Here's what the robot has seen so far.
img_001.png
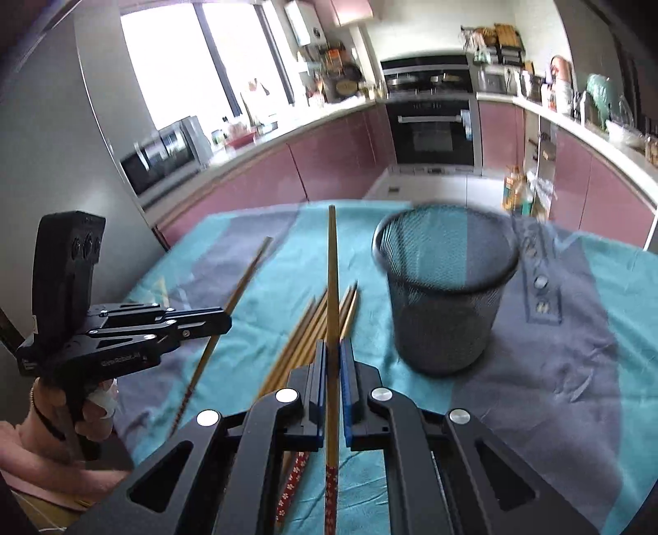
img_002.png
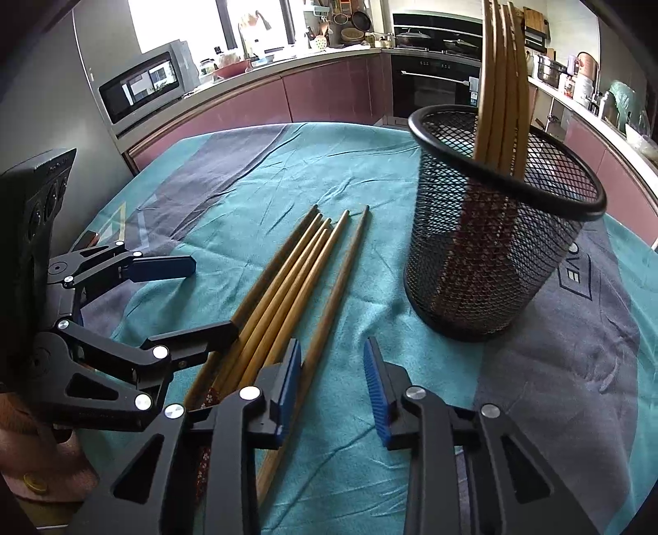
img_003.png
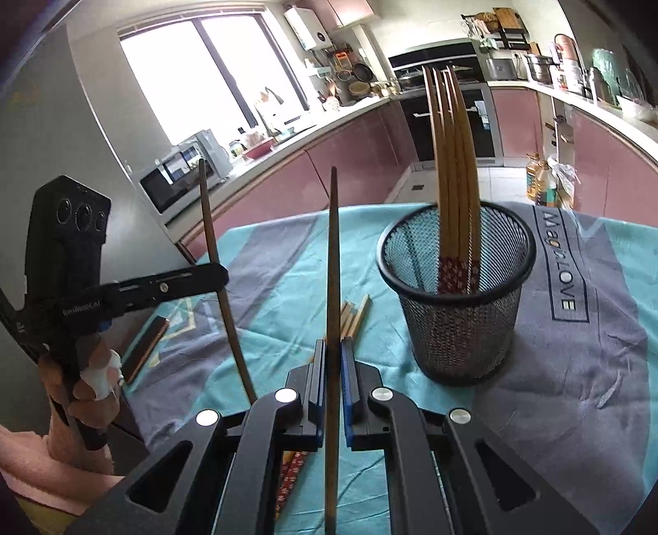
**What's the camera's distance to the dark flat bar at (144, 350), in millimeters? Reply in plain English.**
The camera is 357 mm from the dark flat bar at (144, 350).

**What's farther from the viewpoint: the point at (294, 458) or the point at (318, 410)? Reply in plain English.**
The point at (294, 458) is the farther one.

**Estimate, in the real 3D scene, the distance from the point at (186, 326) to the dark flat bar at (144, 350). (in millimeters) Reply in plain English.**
Approximately 115 mm.

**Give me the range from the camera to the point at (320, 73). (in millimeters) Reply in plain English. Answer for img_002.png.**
The point at (320, 73) sits about 1011 mm away.

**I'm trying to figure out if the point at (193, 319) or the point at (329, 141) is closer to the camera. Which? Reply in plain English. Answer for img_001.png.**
I'd say the point at (193, 319).

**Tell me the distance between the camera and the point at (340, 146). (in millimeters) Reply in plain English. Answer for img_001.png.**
The point at (340, 146) sits about 1482 mm away.

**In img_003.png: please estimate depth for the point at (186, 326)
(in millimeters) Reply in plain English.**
Maybe 363 mm.

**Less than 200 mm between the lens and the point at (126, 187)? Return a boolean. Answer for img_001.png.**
False

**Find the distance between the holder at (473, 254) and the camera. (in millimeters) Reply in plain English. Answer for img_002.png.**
Roughly 84 mm.

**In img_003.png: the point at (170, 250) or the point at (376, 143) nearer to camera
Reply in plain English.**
It looks like the point at (170, 250) is nearer.

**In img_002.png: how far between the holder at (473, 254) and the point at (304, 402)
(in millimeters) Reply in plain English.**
~103 mm

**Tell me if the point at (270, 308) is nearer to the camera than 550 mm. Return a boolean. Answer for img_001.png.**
True

